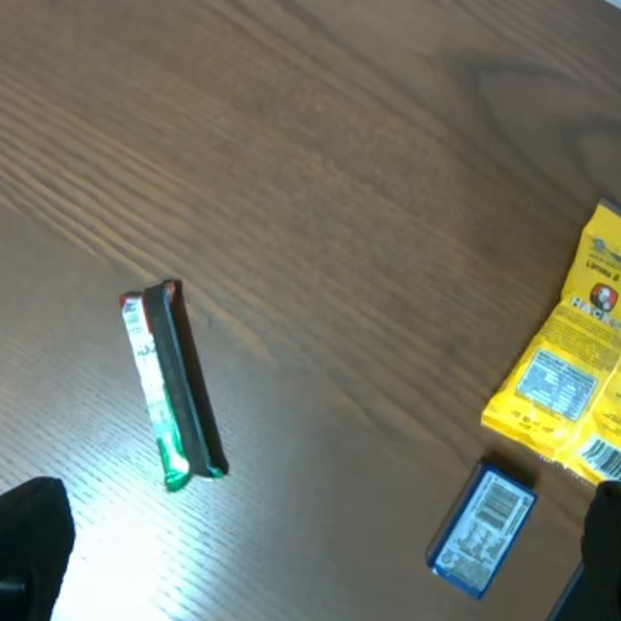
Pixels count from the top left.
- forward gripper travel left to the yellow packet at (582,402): 22.5 cm.
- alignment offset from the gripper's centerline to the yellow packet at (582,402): Right 16.6 cm; down 13.8 cm.
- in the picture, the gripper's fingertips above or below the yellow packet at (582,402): Below.
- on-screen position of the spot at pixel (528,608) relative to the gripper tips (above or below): Below.
